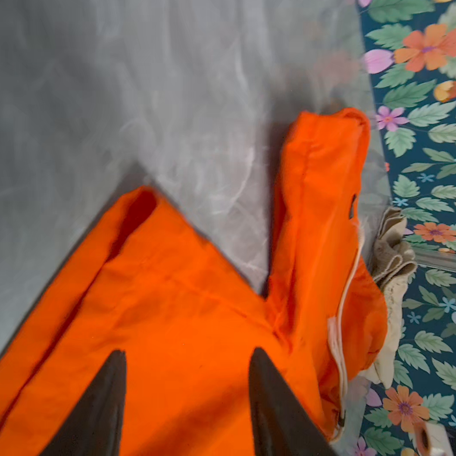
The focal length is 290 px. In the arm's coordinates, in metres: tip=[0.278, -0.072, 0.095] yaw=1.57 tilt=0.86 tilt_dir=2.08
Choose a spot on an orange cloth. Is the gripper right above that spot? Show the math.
Orange cloth: pixel (147, 293)
Spot straight below the gripper: (76, 295)
Gap right in the picture ≈ 0.042 m
Gap up in the picture ≈ -0.010 m
Picture right, in the arm's axes = (cos(yaw), sin(yaw)) = (cos(1.57), sin(1.57)) = (0.001, 1.000)
Picture up, in the arm's axes = (-sin(yaw), cos(yaw)) = (-1.000, 0.001)
Move = gap right * picture right + gap up * picture up = 0.042 * (0.001, 1.000) + (-0.010) * (-1.000, 0.001) = (0.010, 0.042) m
New position = tip + move = (0.278, -0.072) + (0.010, 0.042) = (0.288, -0.030) m
Distance to move = sqrt(0.010^2 + 0.042^2) = 0.043 m
Lined up (within 0.02 m)? 0.043 >= 0.02, so no
